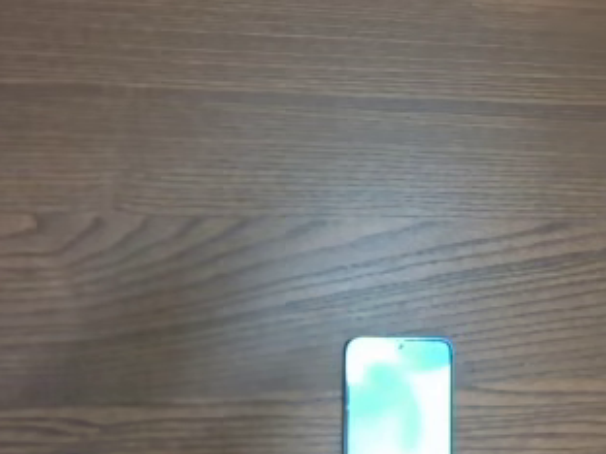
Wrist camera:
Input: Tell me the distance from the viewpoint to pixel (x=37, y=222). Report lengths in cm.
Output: 43.9 cm
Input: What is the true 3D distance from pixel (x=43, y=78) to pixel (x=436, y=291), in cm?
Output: 30.0 cm
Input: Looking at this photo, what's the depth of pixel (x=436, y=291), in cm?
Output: 44.7 cm
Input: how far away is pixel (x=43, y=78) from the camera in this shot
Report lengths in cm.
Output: 45.7 cm
